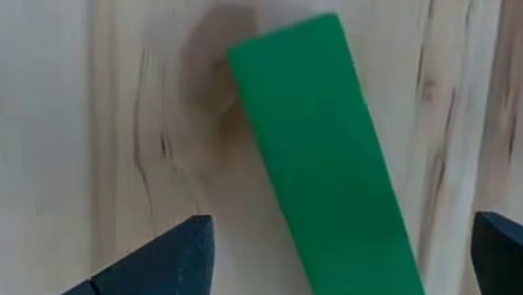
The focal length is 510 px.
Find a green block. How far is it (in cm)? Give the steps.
Location: (328, 225)
Edge pixels: (279, 202), (388, 168)
Apparent span = √((388 − 279)² + (202 − 168)²) = 114 px
True span ≈ 2.6 cm
Distance from the camera = focal length × true span ÷ apparent span = 510 × 2.6 ÷ 114 = 11.6 cm
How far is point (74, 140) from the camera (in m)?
0.120
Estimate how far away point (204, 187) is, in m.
0.125
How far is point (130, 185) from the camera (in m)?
0.124
